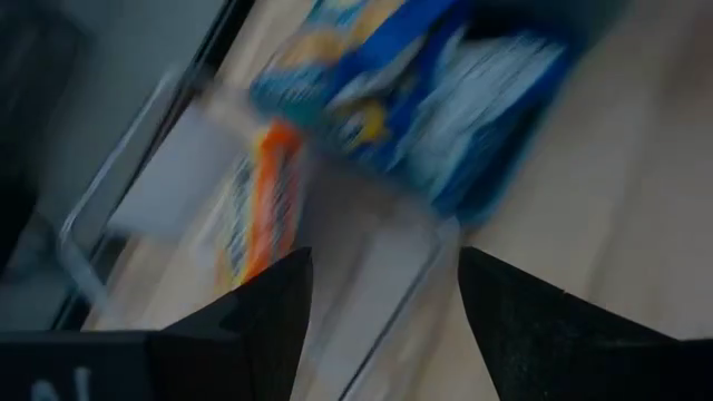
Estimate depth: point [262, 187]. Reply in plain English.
Point [262, 187] lies at roughly 20.3 centimeters from the camera.
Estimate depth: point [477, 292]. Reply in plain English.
Point [477, 292] lies at roughly 9.2 centimeters from the camera.
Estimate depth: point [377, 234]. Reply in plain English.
Point [377, 234] lies at roughly 26.5 centimeters from the camera.
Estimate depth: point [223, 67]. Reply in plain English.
Point [223, 67] lies at roughly 37.9 centimeters from the camera.
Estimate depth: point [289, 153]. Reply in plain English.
Point [289, 153] lies at roughly 21.2 centimeters from the camera.
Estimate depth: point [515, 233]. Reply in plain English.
Point [515, 233] lies at roughly 23.5 centimeters from the camera.
